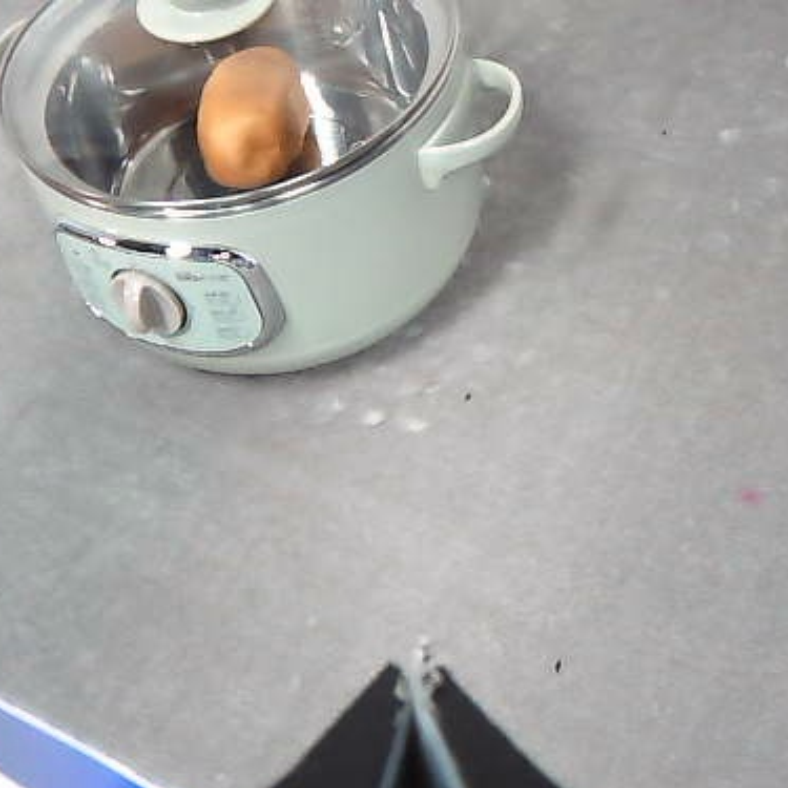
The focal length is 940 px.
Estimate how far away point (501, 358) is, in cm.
53.6
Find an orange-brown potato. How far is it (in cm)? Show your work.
Position in the image: (253, 116)
Endpoints: (197, 132), (307, 104)
Span in the image = sqrt((307 - 197)^2 + (132 - 104)^2) = 114 px
Actual span ≈ 6.5 cm
Depth = focal length * actual span / span in the image = 940 * 6.5 / 114 = 53.6 cm
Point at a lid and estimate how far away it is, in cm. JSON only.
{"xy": [333, 64], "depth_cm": 56.1}
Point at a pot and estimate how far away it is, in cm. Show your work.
Position in the image: (261, 234)
Endpoints: (32, 188), (486, 188)
Span in the image = 486 - 32 = 454 px
Actual span ≈ 23.4 cm
Depth = focal length * actual span / span in the image = 940 * 23.4 / 454 = 48.4 cm
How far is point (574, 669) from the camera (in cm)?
44.1
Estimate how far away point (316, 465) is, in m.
0.52
